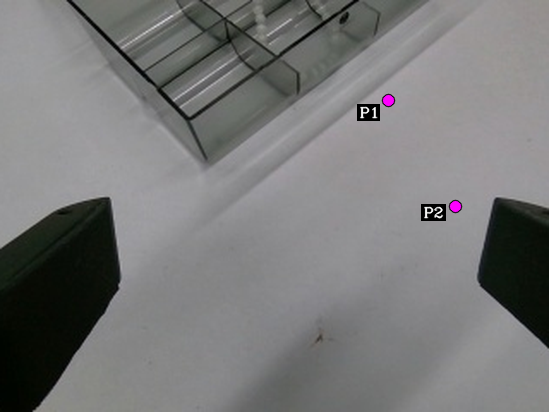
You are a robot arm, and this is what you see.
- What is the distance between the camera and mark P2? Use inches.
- 6.9 in
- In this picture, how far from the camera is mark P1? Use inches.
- 8.1 in
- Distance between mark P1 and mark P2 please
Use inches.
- 2.7 in
